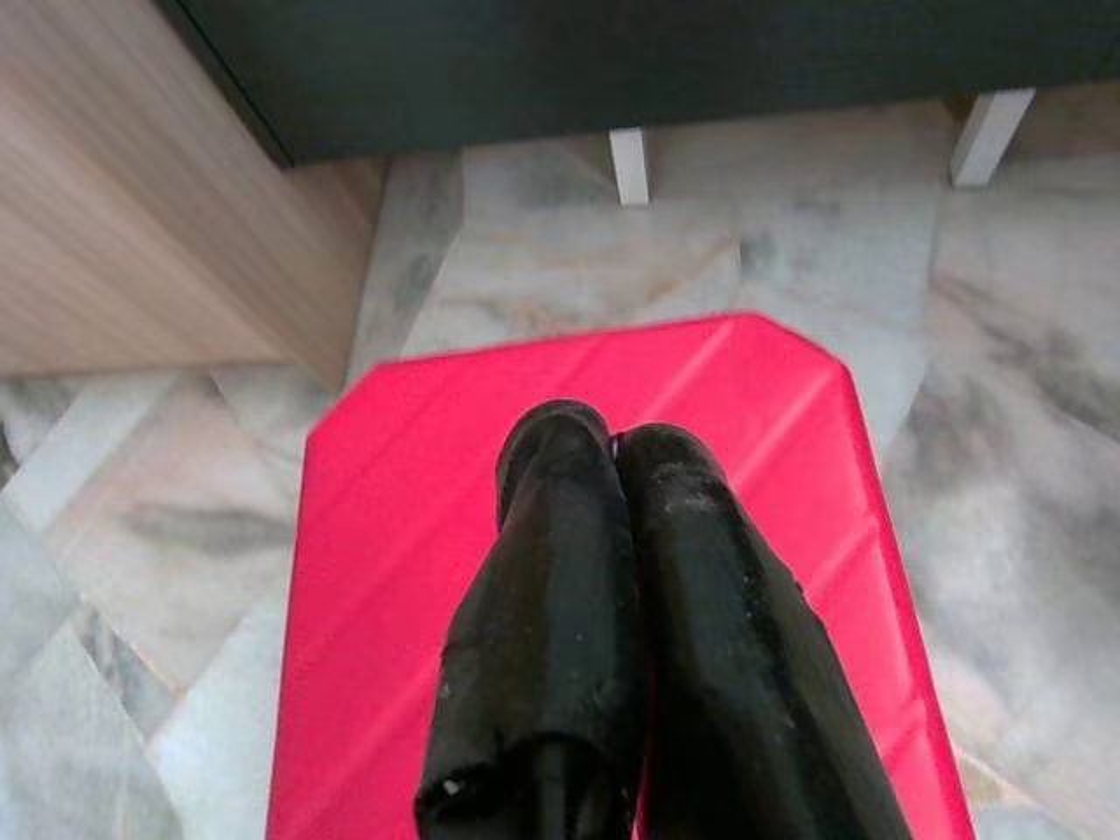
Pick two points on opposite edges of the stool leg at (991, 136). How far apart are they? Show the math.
Actual size: about 5.0 cm
Edge pixels: (966, 124), (1007, 144)
Size in the image = sqrt((1007 - 966)^2 + (144 - 124)^2) = 46 px
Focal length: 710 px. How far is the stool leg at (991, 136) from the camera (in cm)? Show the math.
Distance from the camera = focal length * actual size / size in the image = 710 * 5.0 / 46 = 77.2 cm
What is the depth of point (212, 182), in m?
0.65
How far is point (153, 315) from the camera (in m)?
0.73
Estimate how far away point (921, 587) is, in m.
0.67
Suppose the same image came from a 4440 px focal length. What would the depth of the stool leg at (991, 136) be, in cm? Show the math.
Distance from the camera = focal length * actual size / size in the image = 4440 * 5.0 / 46 = 482.6 cm
